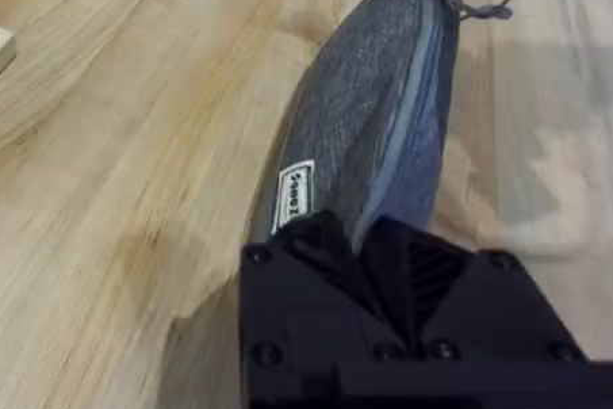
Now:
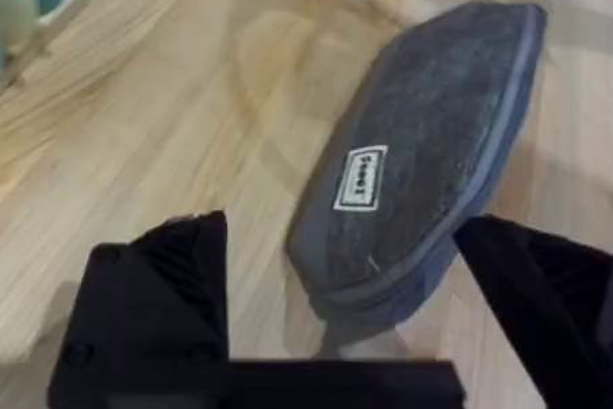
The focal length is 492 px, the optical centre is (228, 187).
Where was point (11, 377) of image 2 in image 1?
out of view
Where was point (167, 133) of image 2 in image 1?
[103, 173]
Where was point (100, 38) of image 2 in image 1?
[28, 89]
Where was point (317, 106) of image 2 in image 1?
[261, 126]
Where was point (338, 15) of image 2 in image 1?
[275, 36]
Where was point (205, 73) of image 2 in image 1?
[140, 109]
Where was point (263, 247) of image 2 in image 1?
[216, 275]
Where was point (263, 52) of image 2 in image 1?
[199, 81]
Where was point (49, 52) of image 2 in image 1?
out of view
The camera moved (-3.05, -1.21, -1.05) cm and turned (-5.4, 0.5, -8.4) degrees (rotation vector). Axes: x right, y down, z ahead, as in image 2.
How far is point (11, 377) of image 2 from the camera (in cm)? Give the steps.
In image 1: out of view, so can't triangulate
Depth by eye ≈ 19.4 cm
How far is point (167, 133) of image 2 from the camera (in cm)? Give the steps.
In image 1: (103, 173)
Lens distortion: small
Corrected for the turn = (103, 173) rotated by (5.4, -0.5, 8.4) degrees = (104, 108)
Disparity in x = 104 − 167 = -63 px
Pixels from centre = 104 − 228 = -124 px
Depth = (focal length × move right − pixels from centre × move ahead) / disparity = (492 × (-3.05) − (-124) × (-1.05)) / (-63) = (-1500.6 − 130.2) / (-63) = -1630.8 / (-63) = 25.9 cm
